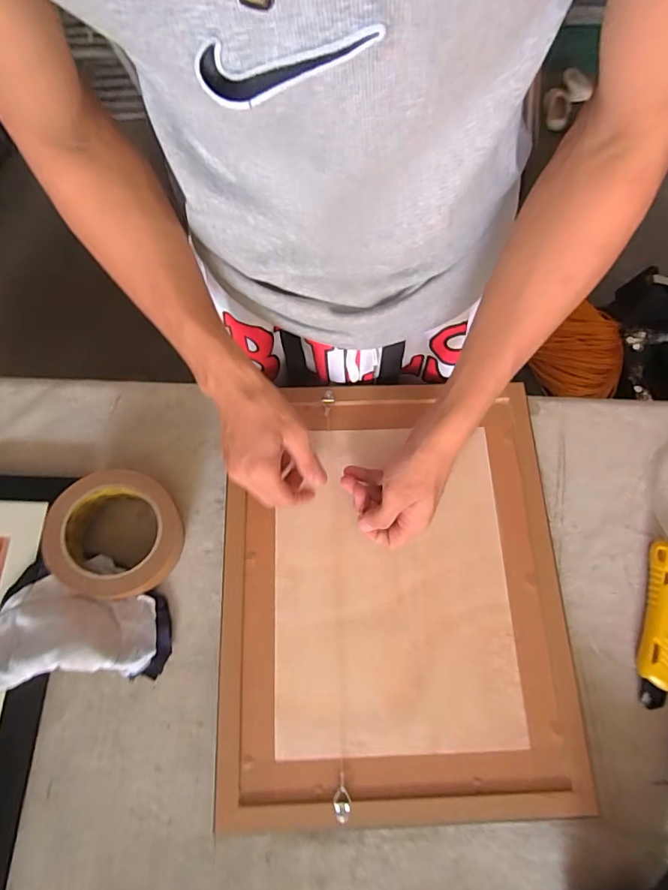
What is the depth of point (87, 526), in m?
0.40
